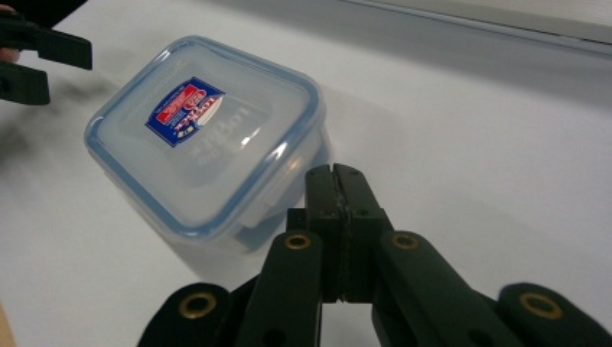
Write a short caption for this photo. Robot grippers beside a food storage container
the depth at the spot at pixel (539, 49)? Approx. 0.177m
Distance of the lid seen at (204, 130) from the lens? Approx. 0.149m
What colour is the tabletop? White
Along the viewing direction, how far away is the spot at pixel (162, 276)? Approx. 0.177m
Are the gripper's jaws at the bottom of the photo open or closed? Closed
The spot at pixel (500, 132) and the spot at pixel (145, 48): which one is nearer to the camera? The spot at pixel (500, 132)
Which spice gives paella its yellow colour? Saffron
